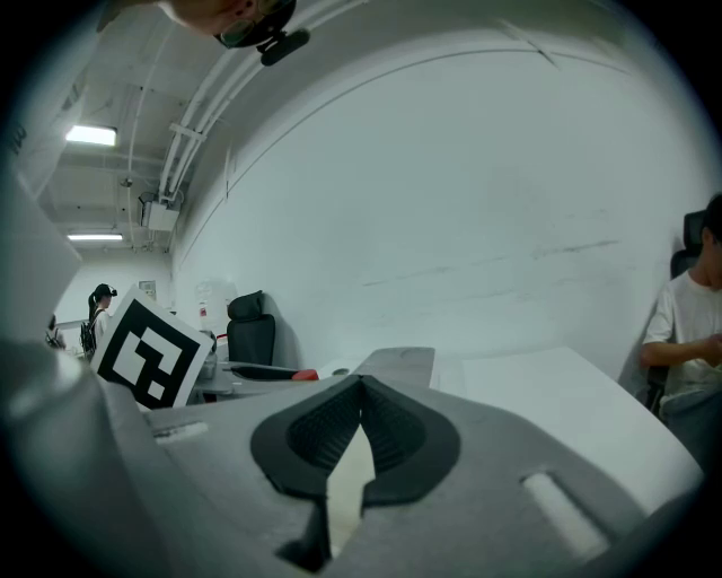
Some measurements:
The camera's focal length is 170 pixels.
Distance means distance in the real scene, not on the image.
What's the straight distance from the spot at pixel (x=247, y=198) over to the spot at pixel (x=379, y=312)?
The actual distance between the spot at pixel (x=247, y=198) and the spot at pixel (x=379, y=312) is close to 48.7 in.
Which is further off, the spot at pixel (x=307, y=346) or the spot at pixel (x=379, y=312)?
Between the spot at pixel (x=307, y=346) and the spot at pixel (x=379, y=312), the more distant from the lens is the spot at pixel (x=307, y=346).
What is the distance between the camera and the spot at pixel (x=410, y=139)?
The distance from the camera to the spot at pixel (x=410, y=139) is 21.0 in.
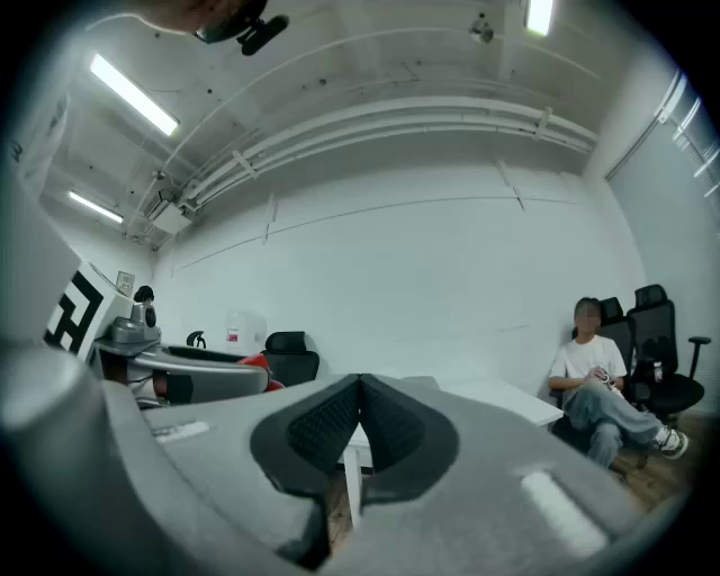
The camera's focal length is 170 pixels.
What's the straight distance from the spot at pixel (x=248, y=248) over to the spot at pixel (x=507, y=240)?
The actual distance between the spot at pixel (x=248, y=248) and the spot at pixel (x=507, y=240) is close to 97.2 in.
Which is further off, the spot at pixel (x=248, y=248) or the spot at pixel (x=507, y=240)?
Between the spot at pixel (x=248, y=248) and the spot at pixel (x=507, y=240), the more distant from the lens is the spot at pixel (x=248, y=248).
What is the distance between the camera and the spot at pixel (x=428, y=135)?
The distance from the camera to the spot at pixel (x=428, y=135) is 58.6 in.
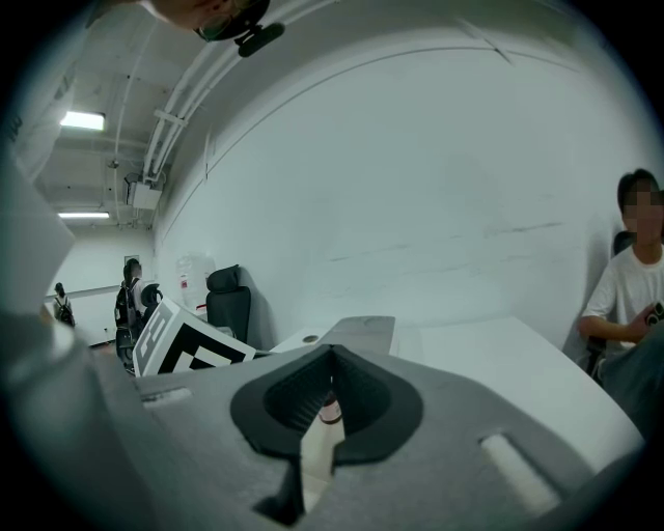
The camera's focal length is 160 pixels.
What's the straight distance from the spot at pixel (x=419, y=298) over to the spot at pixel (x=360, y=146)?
The actual distance between the spot at pixel (x=419, y=298) and the spot at pixel (x=360, y=146) is close to 26.6 in.
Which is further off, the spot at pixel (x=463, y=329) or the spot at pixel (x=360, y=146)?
Between the spot at pixel (x=463, y=329) and the spot at pixel (x=360, y=146), the more distant from the lens is the spot at pixel (x=360, y=146).
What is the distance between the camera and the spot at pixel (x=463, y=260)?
The distance from the camera to the spot at pixel (x=463, y=260) is 18.4 in.
